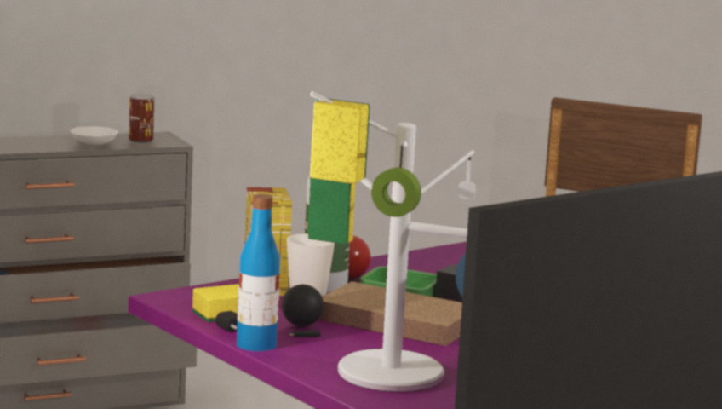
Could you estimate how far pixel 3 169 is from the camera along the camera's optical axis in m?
4.315

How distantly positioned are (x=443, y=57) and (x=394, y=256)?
121.70 inches

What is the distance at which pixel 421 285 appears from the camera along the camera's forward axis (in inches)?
114.84

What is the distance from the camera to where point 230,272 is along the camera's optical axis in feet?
17.514

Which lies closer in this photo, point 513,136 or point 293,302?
point 293,302

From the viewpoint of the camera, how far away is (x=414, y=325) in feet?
8.687

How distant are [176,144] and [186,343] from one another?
52.7 cm

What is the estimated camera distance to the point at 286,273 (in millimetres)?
2832

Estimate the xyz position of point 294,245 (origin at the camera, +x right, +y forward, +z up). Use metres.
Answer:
(-0.107, 2.751, -0.066)

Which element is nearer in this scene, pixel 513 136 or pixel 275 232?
pixel 275 232

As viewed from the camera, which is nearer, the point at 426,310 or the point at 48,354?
the point at 426,310

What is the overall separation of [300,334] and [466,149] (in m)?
3.011

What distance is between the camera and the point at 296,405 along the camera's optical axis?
15.536ft

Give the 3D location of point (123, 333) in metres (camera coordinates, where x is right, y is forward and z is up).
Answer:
(-0.611, 4.417, -0.332)

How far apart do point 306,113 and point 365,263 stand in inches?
95.47

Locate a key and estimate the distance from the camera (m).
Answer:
(467, 186), 2.546 m

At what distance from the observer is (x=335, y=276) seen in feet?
9.351

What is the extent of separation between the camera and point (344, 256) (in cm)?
285.3
